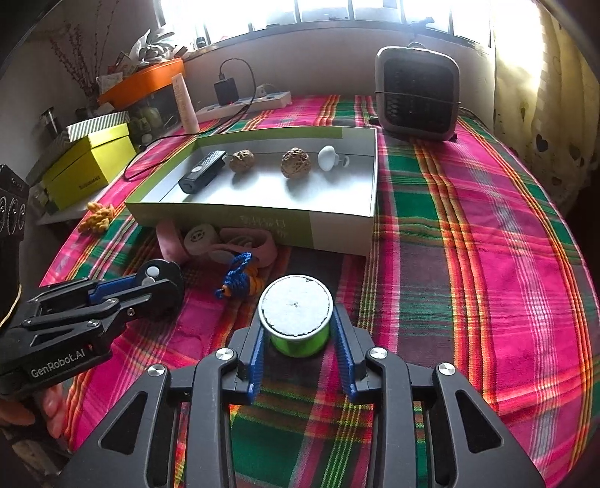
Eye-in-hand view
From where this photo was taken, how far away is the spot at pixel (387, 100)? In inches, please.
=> 9.5 inches
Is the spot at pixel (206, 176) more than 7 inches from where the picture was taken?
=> Yes
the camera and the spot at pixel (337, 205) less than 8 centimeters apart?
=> No
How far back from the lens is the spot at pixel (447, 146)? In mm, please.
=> 248 millimeters
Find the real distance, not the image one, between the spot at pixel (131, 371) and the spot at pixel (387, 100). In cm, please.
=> 39.1 centimeters
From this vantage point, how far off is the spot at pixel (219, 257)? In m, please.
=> 0.158 meters
